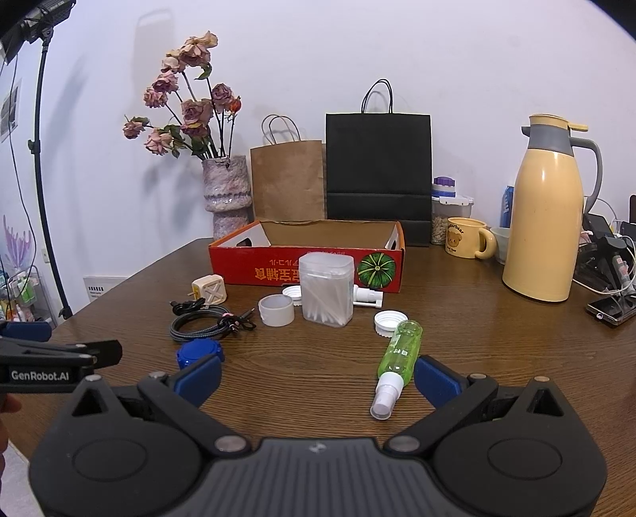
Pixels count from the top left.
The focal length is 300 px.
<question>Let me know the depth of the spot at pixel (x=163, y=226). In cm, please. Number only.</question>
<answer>92.7</answer>
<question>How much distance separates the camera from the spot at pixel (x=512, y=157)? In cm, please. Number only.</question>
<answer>66.2</answer>
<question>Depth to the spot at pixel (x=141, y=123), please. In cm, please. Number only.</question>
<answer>63.2</answer>
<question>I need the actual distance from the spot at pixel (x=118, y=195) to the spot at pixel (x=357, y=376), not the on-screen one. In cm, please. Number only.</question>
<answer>111.3</answer>
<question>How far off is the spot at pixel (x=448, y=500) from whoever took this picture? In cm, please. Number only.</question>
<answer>3.8</answer>
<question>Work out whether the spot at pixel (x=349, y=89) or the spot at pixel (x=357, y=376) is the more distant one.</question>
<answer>spot at pixel (x=349, y=89)</answer>
